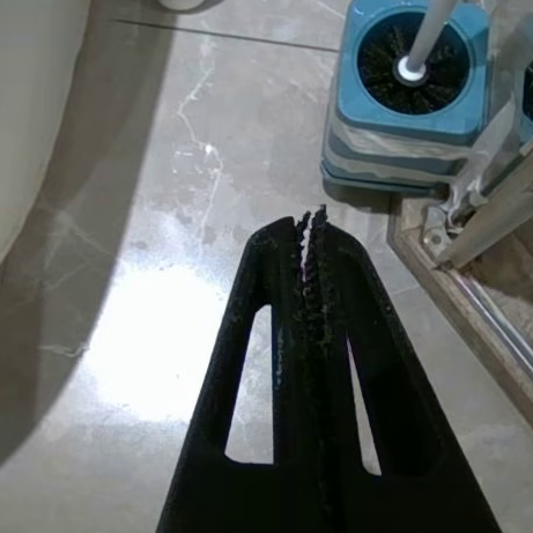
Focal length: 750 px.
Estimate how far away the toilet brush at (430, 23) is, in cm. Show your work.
True size: about 9.7 cm
Endpoints: (349, 9), (488, 34)
Size in pixels = sqrt((488 - 349)^2 + (34 - 9)^2) = 141 px
Depth = focal length * true size / size in pixels = 750 * 9.7 / 141 = 51.6 cm
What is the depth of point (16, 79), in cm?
60.2
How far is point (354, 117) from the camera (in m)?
0.511
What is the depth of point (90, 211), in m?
0.683
